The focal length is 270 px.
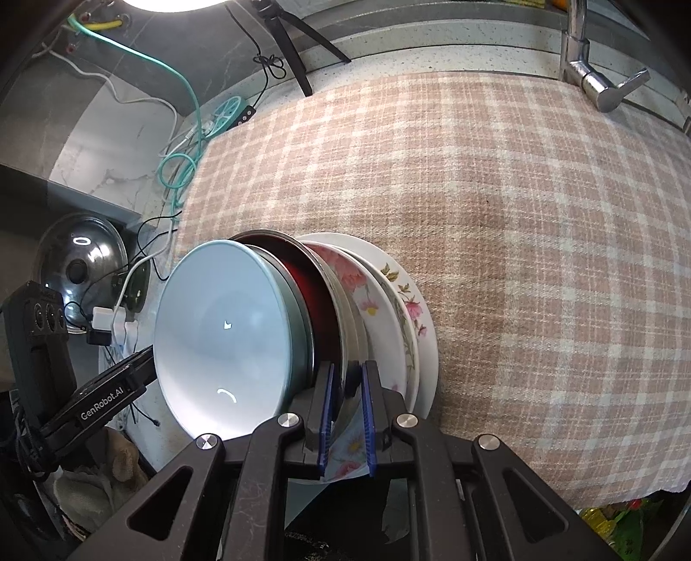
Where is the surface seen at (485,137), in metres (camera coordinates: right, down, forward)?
(0.128, -0.149, 0.188)

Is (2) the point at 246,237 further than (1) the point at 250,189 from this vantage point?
No

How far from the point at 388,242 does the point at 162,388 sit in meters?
0.200

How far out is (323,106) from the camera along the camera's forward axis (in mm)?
278

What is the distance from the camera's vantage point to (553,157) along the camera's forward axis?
0.520 ft

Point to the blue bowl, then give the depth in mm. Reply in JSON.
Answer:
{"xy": [215, 337], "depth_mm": 126}

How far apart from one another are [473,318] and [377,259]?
0.083m

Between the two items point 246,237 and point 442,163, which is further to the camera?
point 442,163

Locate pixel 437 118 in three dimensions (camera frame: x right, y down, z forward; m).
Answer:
(0.091, -0.179, 0.209)

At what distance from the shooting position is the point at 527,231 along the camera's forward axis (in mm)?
168

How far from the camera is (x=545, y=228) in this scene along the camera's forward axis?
161 mm

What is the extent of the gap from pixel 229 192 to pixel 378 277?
279 mm

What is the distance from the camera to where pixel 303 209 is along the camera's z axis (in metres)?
0.257

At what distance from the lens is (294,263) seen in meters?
0.129

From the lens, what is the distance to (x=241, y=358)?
0.383ft

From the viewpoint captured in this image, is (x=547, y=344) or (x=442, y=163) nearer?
(x=547, y=344)

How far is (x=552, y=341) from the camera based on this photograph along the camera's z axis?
151 mm

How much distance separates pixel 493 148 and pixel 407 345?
0.193 m
